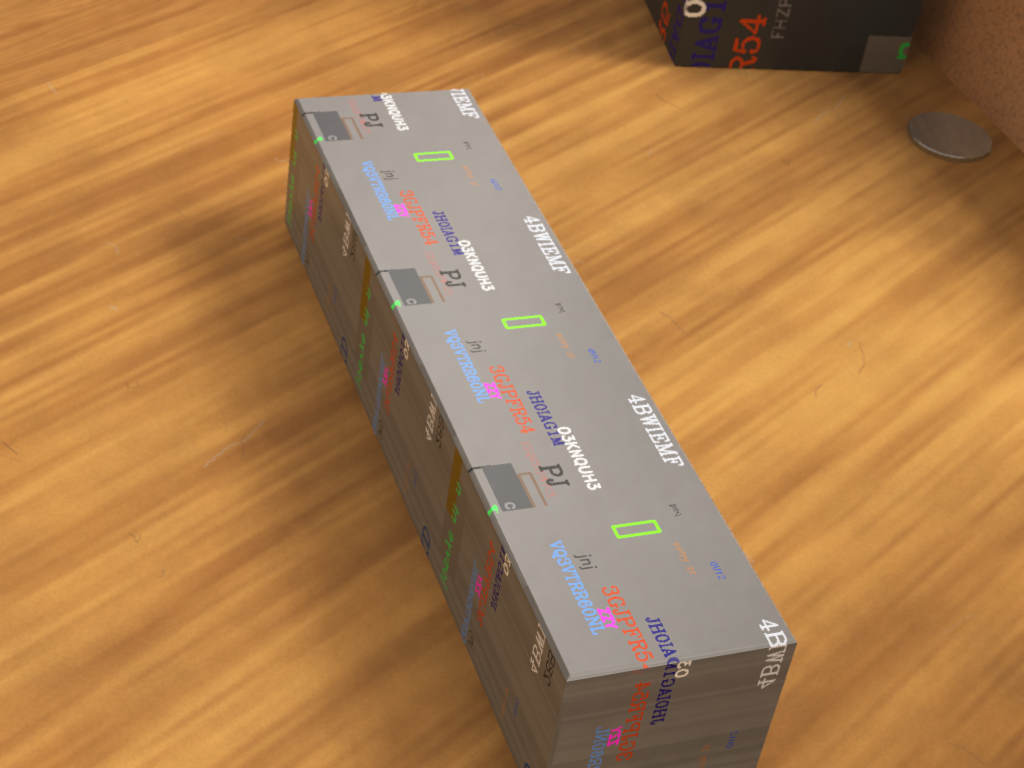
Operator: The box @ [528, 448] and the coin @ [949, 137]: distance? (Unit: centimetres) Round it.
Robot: I get 25 centimeters.
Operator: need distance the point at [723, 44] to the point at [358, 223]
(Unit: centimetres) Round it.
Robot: Just about 19 centimeters.
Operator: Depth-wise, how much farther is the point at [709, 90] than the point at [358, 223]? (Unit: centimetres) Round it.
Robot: 15 centimeters more distance.
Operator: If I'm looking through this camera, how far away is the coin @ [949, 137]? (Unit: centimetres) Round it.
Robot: It's roughly 58 centimeters from the lens.
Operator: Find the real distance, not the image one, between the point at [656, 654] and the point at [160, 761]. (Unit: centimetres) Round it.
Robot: It's about 10 centimeters.
